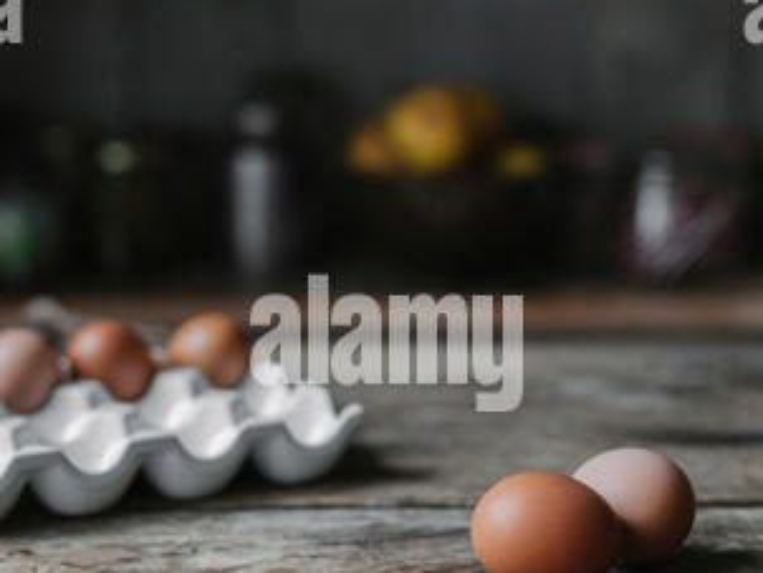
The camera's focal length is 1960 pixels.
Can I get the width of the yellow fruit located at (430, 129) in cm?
6.5 cm.
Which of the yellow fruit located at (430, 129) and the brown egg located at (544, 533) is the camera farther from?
The yellow fruit.
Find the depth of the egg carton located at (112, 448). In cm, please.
83.3 cm.
